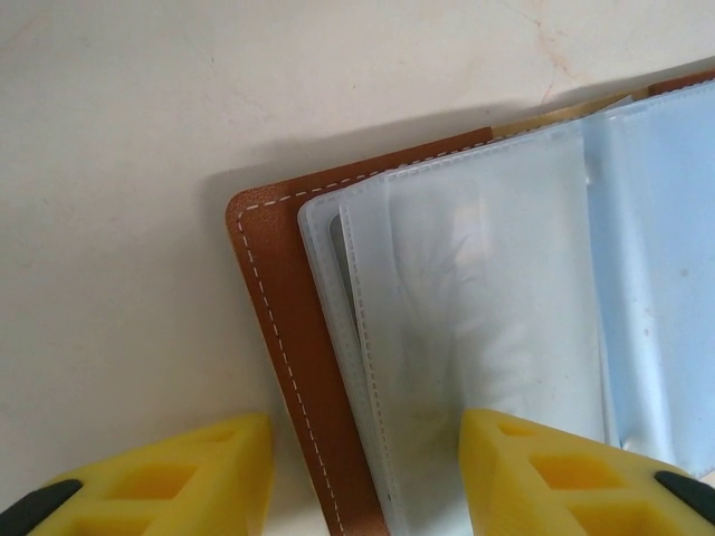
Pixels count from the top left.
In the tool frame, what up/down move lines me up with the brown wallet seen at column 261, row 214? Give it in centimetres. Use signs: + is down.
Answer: -4.6
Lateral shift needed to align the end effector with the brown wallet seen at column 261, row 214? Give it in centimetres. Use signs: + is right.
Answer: -1.9
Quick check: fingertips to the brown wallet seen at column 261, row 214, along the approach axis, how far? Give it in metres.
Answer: 0.008
